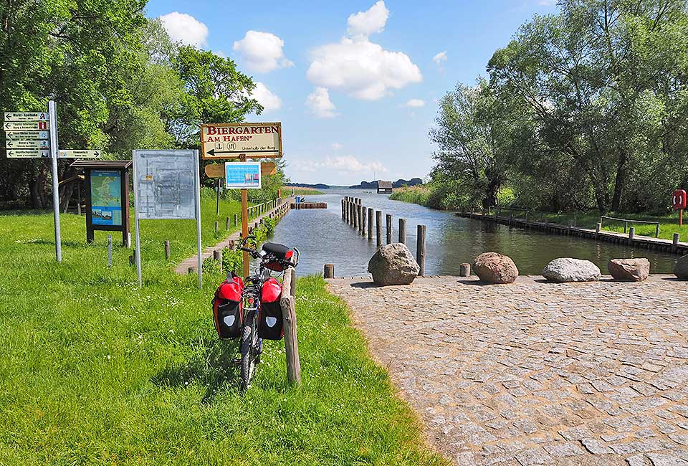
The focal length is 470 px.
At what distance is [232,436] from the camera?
3787mm

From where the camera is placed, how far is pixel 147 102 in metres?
29.5

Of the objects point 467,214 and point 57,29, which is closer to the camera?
point 57,29

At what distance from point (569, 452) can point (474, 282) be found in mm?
8398

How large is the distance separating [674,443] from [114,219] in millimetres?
13613

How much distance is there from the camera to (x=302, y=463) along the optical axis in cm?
356

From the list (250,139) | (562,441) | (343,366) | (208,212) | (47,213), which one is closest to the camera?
(562,441)

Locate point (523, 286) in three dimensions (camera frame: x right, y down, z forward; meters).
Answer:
(4.48, 1.33, 11.64)

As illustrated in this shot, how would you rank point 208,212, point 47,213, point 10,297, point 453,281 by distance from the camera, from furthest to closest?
point 208,212
point 47,213
point 453,281
point 10,297

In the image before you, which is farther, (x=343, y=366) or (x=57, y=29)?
(x=57, y=29)

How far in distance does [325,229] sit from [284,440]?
32.1 meters

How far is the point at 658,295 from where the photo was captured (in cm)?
1048

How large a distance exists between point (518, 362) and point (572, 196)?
33167mm

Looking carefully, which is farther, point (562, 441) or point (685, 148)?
point (685, 148)

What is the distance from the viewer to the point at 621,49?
99.6 feet

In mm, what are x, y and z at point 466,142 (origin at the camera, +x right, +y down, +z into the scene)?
(12674, -9403, 48375)

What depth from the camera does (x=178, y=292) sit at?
8.27 metres

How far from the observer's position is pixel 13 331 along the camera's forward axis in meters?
5.66

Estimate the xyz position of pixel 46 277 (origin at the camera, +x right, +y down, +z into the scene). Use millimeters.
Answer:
(-5537, 833, 8672)

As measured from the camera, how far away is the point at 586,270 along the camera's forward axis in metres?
12.3

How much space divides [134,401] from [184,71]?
44774mm

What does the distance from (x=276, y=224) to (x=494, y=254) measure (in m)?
27.9

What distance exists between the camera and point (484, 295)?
10.5 meters
